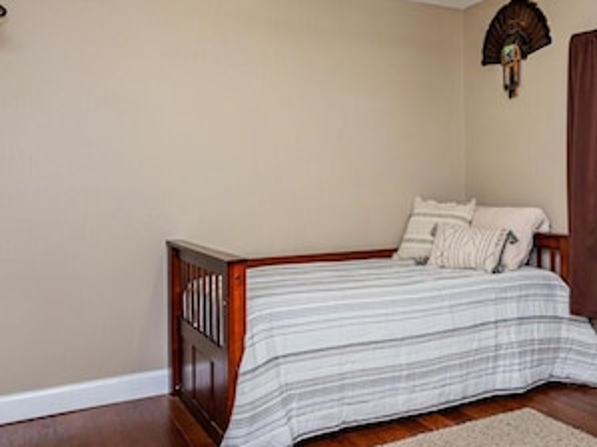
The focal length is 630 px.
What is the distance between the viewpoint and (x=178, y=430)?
323 cm

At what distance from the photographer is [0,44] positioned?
334 centimetres

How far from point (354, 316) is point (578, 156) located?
1.65m

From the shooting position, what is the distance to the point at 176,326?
3702 mm

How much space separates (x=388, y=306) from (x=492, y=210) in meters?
1.25

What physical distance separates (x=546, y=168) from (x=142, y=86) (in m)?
2.49

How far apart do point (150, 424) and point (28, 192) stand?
4.42ft

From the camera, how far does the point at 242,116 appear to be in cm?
389

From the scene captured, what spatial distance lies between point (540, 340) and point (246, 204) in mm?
1908

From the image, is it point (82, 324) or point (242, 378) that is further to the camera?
point (82, 324)

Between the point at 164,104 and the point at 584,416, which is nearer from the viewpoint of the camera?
the point at 584,416

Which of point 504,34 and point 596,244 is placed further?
point 504,34

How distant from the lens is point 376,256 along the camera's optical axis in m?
4.23

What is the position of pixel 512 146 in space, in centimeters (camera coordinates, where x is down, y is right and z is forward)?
(-52, 145, 407)

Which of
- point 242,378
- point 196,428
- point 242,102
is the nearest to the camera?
point 242,378

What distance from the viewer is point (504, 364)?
3.37 metres

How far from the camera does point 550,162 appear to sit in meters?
3.76

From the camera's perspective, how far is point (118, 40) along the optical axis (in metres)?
3.56

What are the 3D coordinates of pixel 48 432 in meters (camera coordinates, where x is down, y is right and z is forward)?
(1.00, -1.19, 3.30)

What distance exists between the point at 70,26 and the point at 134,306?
1.57 meters

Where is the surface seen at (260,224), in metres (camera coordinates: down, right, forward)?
(0.00, -0.22, 3.98)

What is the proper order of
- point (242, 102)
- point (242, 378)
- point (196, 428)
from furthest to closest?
point (242, 102)
point (196, 428)
point (242, 378)

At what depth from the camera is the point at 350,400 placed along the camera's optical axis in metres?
3.00
